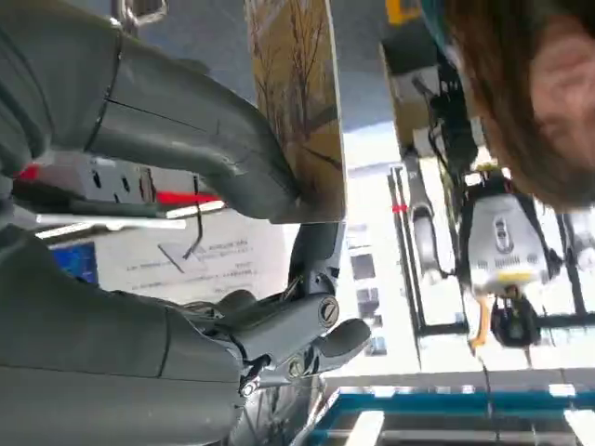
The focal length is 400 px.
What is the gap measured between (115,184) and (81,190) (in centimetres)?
13.0

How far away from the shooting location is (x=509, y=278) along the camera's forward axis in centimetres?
168.4

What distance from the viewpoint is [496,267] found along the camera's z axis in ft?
5.510

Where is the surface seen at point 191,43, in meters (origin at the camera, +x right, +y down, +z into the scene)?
(-0.566, -0.955, 2.117)

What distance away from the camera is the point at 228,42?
2.166 meters

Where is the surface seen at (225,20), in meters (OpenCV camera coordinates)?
(-0.359, -1.003, 1.983)

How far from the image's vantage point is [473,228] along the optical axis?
67.20 inches

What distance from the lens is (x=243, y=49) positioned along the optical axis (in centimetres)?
224.9

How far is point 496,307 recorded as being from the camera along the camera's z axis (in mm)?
1795

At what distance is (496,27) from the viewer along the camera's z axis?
0.544 metres

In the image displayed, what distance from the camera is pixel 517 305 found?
1756 mm

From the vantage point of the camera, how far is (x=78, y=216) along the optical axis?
2.985 ft

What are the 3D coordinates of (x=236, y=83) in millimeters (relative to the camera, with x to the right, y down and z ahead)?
(-399, -912, 2612)
